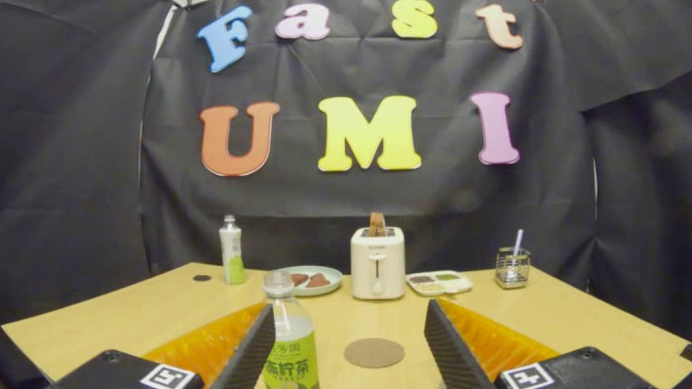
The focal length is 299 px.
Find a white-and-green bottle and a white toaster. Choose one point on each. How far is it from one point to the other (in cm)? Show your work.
White-and-green bottle: pixel (232, 249), depth ≈ 74.1 cm
White toaster: pixel (377, 264), depth ≈ 64.4 cm
Offset across the image ≈ 38.3 cm
Depth offset = 74.1 - 64.4 = 9.7 cm
Straight-line distance = sqrt(offset across the image^2 + depth offset^2) = sqrt(38.3^2 + 9.7^2) = 39.5 cm
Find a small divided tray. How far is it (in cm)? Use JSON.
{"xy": [438, 283], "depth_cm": 70.8}
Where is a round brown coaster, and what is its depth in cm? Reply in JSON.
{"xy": [375, 353], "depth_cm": 39.5}
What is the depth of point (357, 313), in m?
0.57
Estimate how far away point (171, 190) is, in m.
0.97
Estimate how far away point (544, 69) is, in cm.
94.5
